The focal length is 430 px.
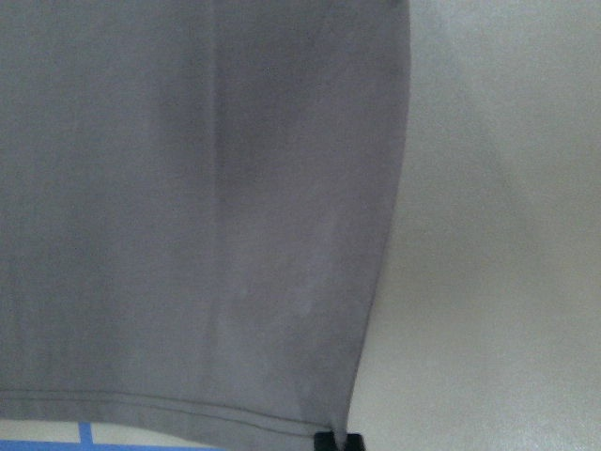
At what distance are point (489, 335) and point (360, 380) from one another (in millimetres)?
76

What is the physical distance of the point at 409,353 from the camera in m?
0.24

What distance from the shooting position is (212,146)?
0.26m

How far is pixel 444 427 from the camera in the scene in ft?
0.79

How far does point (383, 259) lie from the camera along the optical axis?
9.67 inches

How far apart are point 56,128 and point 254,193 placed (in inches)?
5.68

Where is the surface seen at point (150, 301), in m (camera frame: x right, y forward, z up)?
(-0.094, 0.270, -0.048)

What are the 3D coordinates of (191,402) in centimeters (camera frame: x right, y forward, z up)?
(-6.7, 26.1, -10.7)

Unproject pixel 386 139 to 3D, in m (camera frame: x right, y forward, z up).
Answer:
(0.047, 0.242, 0.047)

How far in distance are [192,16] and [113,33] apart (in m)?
0.06

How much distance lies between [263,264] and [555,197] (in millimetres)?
161

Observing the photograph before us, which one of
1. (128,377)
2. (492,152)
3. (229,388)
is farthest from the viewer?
(128,377)

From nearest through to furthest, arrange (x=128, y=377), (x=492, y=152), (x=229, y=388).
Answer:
(x=492, y=152), (x=229, y=388), (x=128, y=377)

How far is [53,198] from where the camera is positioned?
286 mm

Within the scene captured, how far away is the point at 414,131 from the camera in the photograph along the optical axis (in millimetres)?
239

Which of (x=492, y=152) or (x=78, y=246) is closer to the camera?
(x=492, y=152)

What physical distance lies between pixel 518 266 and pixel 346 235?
9.3 centimetres

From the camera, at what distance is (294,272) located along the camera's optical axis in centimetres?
24.8

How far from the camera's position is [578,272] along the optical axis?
8.80 inches

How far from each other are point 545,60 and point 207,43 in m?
0.19

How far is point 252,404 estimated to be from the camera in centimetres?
24.5

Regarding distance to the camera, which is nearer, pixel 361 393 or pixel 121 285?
pixel 361 393
